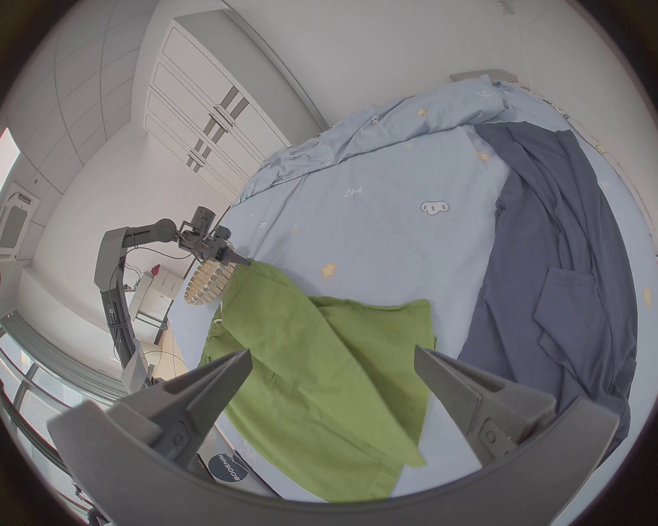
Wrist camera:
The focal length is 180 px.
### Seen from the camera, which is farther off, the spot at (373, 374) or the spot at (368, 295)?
spot at (368, 295)

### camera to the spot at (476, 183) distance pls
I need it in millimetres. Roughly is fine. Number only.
259

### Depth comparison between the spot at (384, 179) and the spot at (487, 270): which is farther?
spot at (384, 179)

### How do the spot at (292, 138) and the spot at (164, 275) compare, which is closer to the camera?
spot at (292, 138)

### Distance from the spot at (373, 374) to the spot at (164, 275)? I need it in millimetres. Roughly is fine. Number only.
3449

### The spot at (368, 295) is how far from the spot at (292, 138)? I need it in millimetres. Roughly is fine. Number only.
1431

